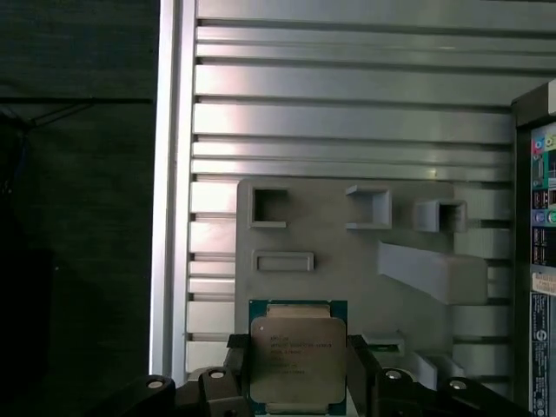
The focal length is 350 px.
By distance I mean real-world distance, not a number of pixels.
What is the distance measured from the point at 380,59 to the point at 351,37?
0.04 meters

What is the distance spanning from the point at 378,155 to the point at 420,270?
14.7cm

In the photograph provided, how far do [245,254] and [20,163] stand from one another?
1.17 meters

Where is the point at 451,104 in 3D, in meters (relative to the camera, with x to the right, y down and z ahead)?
(0.181, -0.111, 0.354)

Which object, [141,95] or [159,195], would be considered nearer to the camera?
[159,195]

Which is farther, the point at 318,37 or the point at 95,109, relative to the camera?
the point at 95,109

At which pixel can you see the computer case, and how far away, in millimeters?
(540, 261), 322 millimeters

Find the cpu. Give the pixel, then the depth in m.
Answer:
[299,356], 0.151 m

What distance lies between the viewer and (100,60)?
121.1cm

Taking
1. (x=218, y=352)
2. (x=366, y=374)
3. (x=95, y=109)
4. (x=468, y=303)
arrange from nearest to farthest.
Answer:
(x=366, y=374) → (x=468, y=303) → (x=218, y=352) → (x=95, y=109)

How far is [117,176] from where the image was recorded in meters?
1.19

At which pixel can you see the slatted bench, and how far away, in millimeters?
(347, 112), 351 millimeters

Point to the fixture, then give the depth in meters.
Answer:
(347, 252), 0.341 meters

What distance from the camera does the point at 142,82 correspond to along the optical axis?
120.8 centimetres

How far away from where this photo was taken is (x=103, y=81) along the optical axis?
1208 millimetres

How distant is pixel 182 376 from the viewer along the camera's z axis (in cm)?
34.1

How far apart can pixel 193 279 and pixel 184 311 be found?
0.108 ft

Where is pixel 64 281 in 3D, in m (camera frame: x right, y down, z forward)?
(-0.722, 0.236, 1.166)

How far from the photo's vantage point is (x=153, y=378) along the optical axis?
108 millimetres

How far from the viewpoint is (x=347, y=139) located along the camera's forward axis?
0.35 metres

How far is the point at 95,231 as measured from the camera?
46.36 inches
